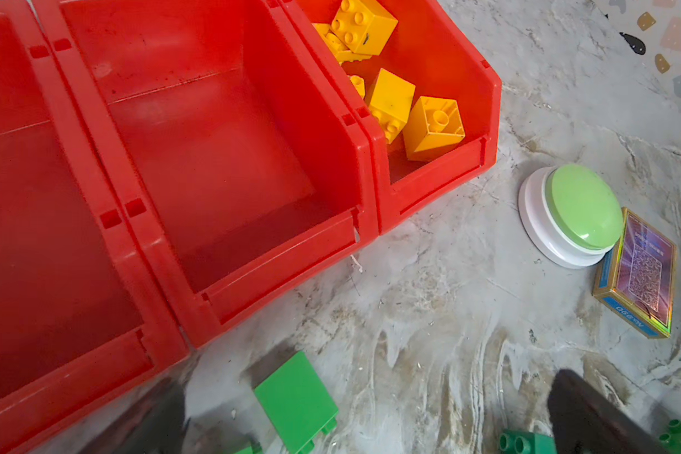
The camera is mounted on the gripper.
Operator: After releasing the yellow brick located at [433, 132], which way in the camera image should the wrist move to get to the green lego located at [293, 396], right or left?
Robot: left
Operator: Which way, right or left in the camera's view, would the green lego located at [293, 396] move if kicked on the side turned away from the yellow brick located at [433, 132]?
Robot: right
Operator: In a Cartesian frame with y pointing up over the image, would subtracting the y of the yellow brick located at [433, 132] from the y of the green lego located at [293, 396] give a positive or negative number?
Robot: negative
